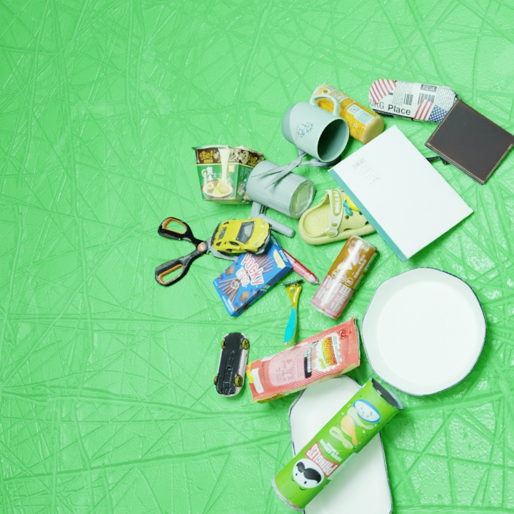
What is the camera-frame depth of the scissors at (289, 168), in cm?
121.6
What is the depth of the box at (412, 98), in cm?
115.3
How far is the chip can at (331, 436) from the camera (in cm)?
103.8
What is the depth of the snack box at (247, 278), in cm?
124.1
